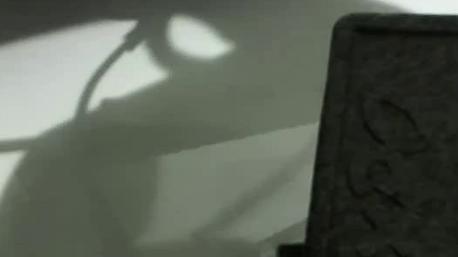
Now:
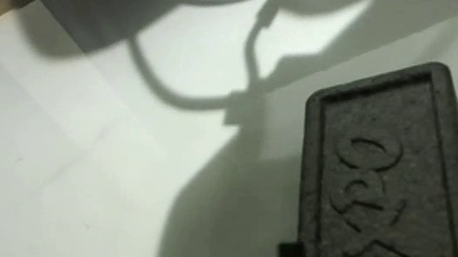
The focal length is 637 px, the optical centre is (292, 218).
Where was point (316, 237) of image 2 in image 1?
moved
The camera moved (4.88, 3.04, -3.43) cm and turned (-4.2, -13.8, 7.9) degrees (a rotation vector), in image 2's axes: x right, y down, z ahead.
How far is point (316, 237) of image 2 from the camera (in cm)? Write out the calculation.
In image 1: it moved, so can't triangulate
Depth ≈ 19.1 cm
